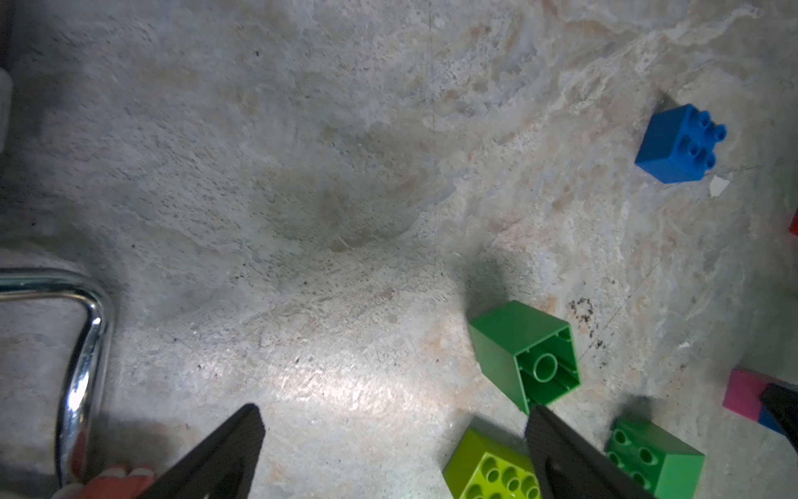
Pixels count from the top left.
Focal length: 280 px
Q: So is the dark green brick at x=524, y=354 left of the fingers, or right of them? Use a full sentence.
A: With the gripper as reference, the dark green brick at x=524, y=354 sits to the right.
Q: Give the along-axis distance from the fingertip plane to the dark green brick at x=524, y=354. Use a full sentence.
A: Only counting the approach direction, the dark green brick at x=524, y=354 is forward of the fingertip plane by 0.037 meters.
